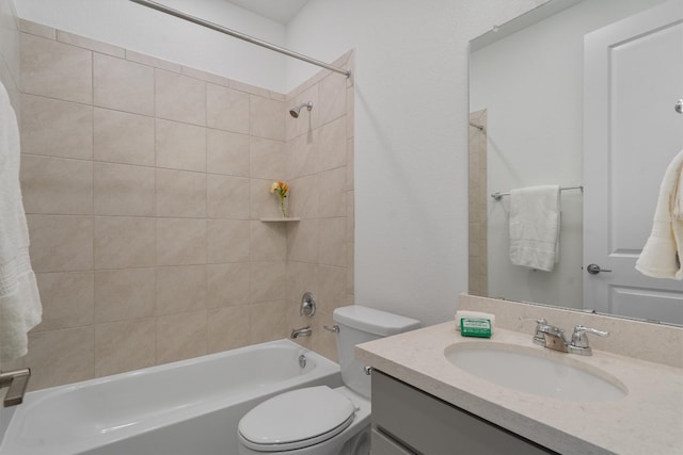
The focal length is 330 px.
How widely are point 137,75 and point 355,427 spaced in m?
2.13

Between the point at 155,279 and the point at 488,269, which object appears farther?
the point at 155,279

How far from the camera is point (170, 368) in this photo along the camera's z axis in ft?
6.33

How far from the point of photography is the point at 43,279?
164cm

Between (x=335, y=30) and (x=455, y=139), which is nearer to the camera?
(x=455, y=139)

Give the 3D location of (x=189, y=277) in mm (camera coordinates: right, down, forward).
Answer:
(-939, 310, 2047)

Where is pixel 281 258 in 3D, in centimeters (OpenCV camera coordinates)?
(-44, 23, 242)

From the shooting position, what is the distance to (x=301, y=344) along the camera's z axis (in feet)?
7.43

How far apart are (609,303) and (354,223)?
3.76ft

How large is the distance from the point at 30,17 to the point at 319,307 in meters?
2.11

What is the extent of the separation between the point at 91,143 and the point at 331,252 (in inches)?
55.7

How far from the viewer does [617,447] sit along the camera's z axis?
1.58 feet

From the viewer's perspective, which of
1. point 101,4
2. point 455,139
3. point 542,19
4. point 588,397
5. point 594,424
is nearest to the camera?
point 594,424

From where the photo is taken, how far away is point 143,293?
190cm

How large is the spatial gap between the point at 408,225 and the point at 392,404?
0.83 m

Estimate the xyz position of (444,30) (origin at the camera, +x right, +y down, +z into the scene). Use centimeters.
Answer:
(42, -80, 134)

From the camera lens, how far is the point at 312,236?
2160mm

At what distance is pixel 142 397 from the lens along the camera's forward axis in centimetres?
183

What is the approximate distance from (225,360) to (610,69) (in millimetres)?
2298

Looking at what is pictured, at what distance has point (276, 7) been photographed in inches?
89.4

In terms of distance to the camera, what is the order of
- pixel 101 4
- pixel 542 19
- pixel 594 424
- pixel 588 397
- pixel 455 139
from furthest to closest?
pixel 101 4 → pixel 455 139 → pixel 542 19 → pixel 588 397 → pixel 594 424

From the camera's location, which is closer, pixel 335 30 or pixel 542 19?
pixel 542 19

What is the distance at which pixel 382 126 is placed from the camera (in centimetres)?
164
